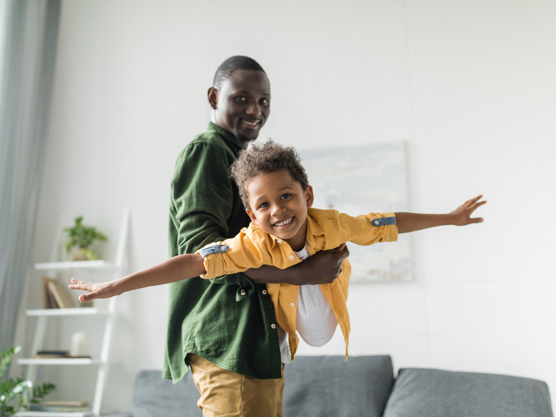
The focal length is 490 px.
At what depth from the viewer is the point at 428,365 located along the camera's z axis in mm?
2563

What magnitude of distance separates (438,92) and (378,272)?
3.58 feet

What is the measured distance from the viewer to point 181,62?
10.5ft

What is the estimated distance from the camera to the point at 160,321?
2920 mm

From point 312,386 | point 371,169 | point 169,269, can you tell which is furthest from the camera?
point 371,169

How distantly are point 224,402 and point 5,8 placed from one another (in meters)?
2.90

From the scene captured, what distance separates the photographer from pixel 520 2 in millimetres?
2781

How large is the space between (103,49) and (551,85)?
282cm

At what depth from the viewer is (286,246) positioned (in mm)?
1155

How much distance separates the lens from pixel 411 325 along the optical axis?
2.61 meters

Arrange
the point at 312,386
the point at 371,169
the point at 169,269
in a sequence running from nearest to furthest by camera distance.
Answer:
1. the point at 169,269
2. the point at 312,386
3. the point at 371,169

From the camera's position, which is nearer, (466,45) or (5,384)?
(5,384)

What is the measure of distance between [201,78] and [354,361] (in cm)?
198

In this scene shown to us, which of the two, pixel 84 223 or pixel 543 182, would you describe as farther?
pixel 84 223

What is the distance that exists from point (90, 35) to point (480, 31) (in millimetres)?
2550

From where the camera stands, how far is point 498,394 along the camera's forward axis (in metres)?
2.02

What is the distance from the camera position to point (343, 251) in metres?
1.20

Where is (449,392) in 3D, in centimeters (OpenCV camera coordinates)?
(73, 79, 208)

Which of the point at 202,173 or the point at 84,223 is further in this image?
the point at 84,223

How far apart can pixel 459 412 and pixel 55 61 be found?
3296 millimetres

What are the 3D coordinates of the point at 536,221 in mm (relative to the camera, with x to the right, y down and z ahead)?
(1355, 69, 2566)

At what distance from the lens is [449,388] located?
6.89 feet

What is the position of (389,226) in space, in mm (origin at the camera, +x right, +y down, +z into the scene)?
(294, 48, 1280)
